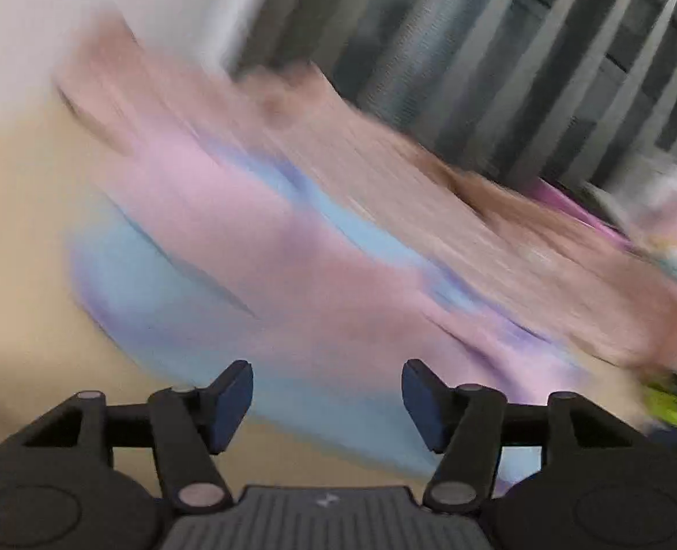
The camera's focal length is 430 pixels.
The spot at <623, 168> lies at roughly 90.2cm from the camera.
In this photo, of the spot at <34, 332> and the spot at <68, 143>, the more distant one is the spot at <68, 143>.
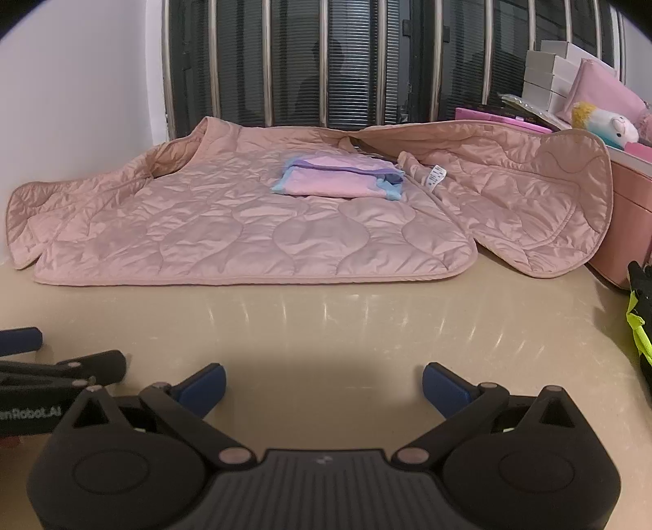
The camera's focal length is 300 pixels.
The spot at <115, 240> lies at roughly 27.9cm from the camera.
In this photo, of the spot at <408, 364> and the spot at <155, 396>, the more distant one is the spot at <408, 364>.
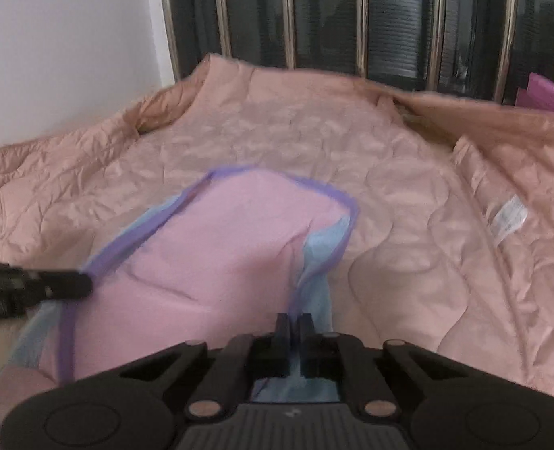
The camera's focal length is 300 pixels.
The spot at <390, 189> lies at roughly 27.0cm from the camera.
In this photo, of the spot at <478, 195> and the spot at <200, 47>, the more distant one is the spot at <200, 47>.
